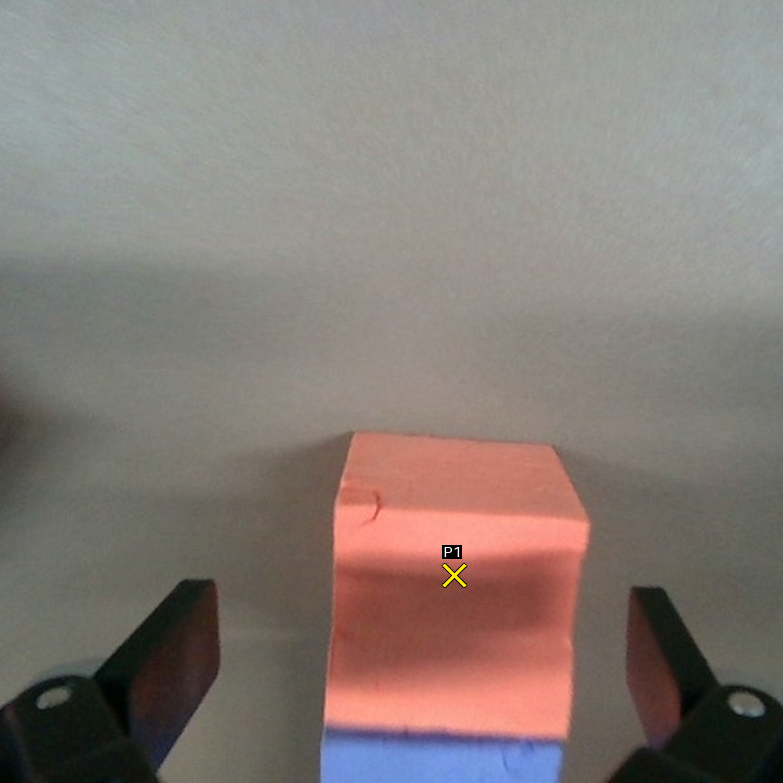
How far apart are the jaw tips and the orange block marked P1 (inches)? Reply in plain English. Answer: Distance is 0.5 inches.
